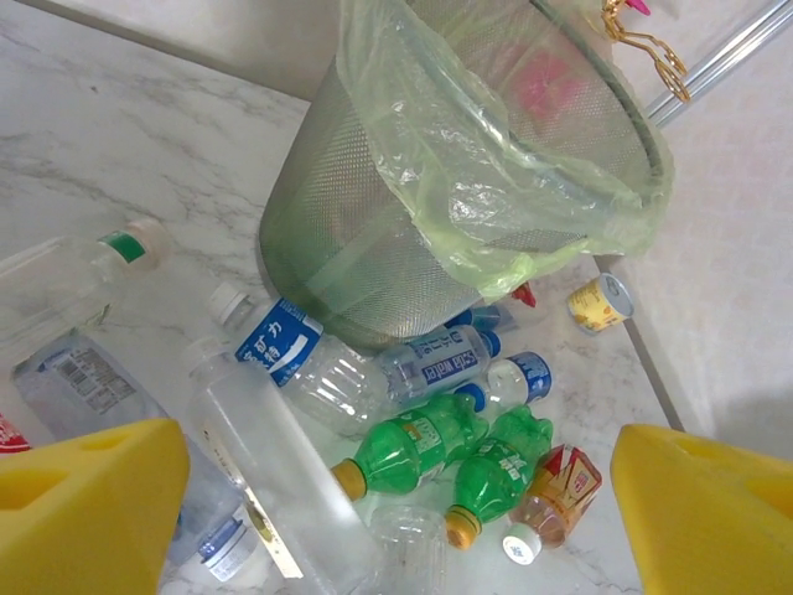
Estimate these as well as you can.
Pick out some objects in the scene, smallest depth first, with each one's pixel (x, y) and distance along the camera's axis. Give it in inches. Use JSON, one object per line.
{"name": "green plastic bag", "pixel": [504, 134], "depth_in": 9.4}
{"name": "metal mesh trash can", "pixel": [450, 154], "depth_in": 9.9}
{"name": "clear plastic bottle", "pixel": [73, 386], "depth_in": 11.3}
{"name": "clear plastic bottle", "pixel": [55, 286], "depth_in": 12.5}
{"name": "clear plastic bottle", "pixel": [319, 542], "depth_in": 12.7}
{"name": "green plastic bottle", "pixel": [402, 453], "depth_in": 15.2}
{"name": "clear plastic bottle", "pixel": [346, 391], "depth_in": 15.5}
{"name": "clear plastic bottle", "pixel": [413, 538], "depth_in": 16.0}
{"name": "green plastic bottle", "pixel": [493, 480], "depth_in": 16.8}
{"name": "clear plastic bottle", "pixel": [441, 360], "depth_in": 18.0}
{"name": "clear plastic bottle", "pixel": [561, 490], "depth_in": 18.2}
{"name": "clear plastic bottle", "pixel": [525, 377], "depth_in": 20.2}
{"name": "yellow paper cup", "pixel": [604, 303], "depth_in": 27.0}
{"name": "metal rod", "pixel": [773, 19], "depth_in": 27.5}

